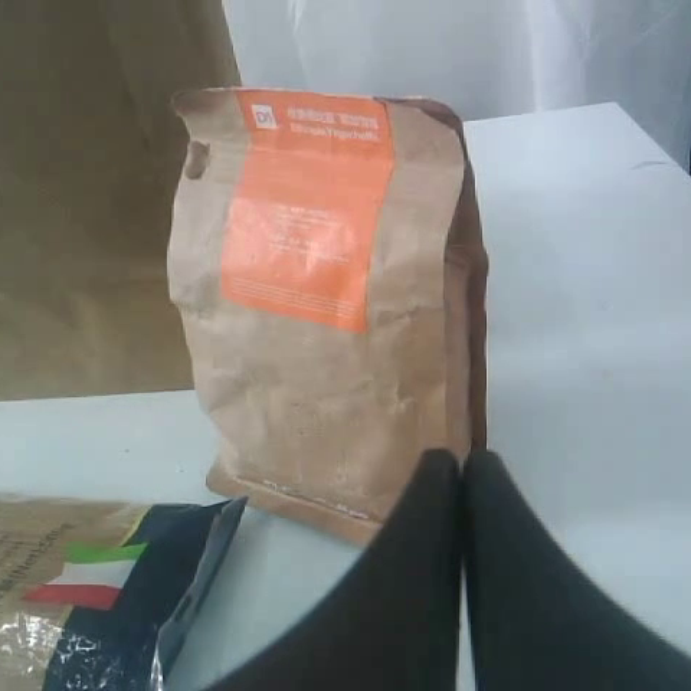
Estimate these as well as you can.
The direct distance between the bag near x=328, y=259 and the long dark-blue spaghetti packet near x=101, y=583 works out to 6.6 inches.
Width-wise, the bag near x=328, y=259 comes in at 5.3 inches.
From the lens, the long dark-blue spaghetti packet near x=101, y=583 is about 11.7 inches away.
